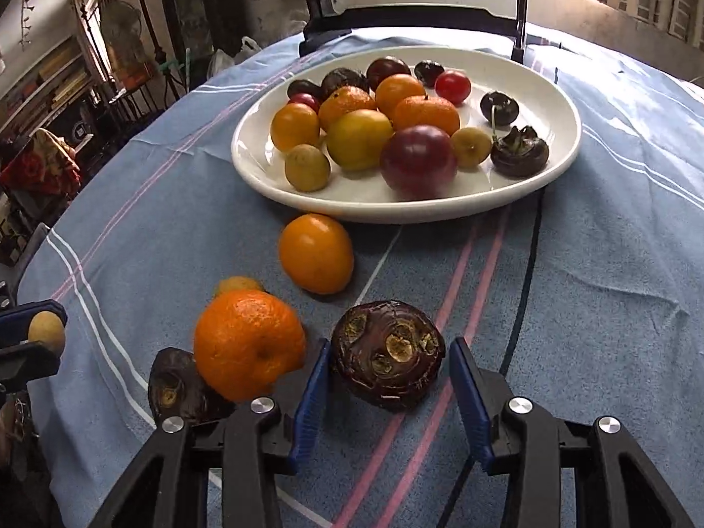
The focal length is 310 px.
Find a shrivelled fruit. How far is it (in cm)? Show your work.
Location: (386, 347)
Edge pixels: (335, 326), (436, 377)
Apparent span = sqrt((436 - 335)^2 + (377 - 326)^2) = 113 px
Actual span: about 4.2 cm
Depth = focal length * actual span / apparent span = 310 * 4.2 / 113 = 11.5 cm
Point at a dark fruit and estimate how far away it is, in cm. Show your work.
Location: (417, 161)
Edge pixels: (382, 174), (454, 152)
Apparent span = sqrt((454 - 382)^2 + (174 - 152)^2) = 75 px
Actual span: about 3.8 cm
Depth = focal length * actual span / apparent span = 310 * 3.8 / 75 = 15.7 cm
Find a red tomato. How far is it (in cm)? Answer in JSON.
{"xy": [454, 86], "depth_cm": 22.0}
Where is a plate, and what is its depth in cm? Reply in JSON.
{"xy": [563, 129], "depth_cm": 17.2}
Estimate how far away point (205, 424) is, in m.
0.07
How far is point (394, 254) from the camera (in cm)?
16.0
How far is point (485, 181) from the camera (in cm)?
17.2
